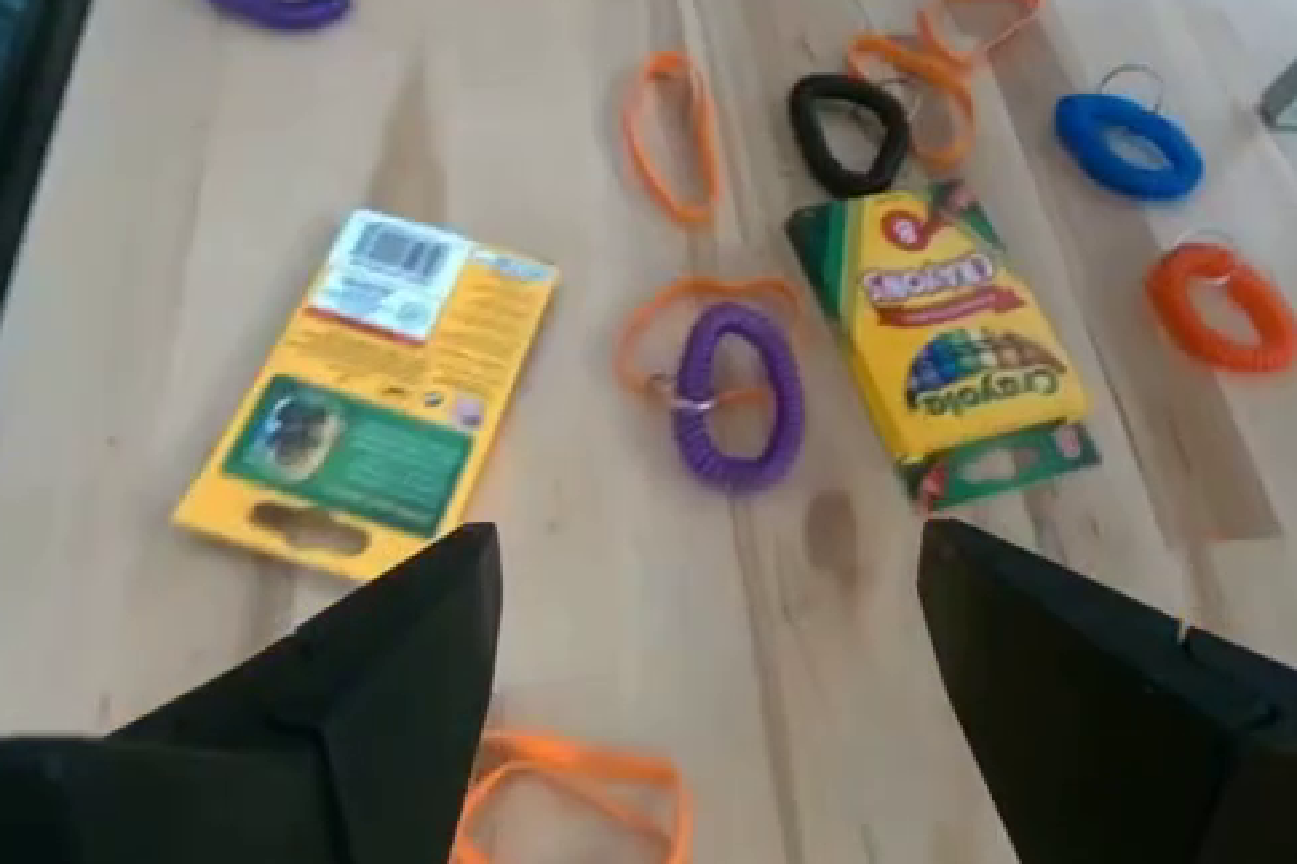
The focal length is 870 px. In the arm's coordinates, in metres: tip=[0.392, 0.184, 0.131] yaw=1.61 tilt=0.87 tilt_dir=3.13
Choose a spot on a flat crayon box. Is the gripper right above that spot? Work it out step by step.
Flat crayon box: at (375, 391)
Spot straight below the gripper: (659, 722)
Error right in the picture ~ -0.085 m
Error up in the picture ~ 0.088 m
Picture right, in the arm's axes = (cos(yaw), sin(yaw)) = (cos(1.61), sin(1.61)) = (-0.039, 0.999)
Picture up, in the arm's axes = (-sin(yaw), cos(yaw)) = (-0.999, -0.039)
Move = error right * picture right + error up * picture up = -0.085 * (-0.039, 0.999) + 0.088 * (-0.999, -0.039) = (-0.085, -0.088) m
Goal = tip + move = (0.392, 0.184) + (-0.085, -0.088) = (0.307, 0.096) m
Length of the move = sqrt((-0.085)**2 + (-0.088)**2) = 0.122 m
Lined up (within 0.02 m)? 0.122 >= 0.02, so no
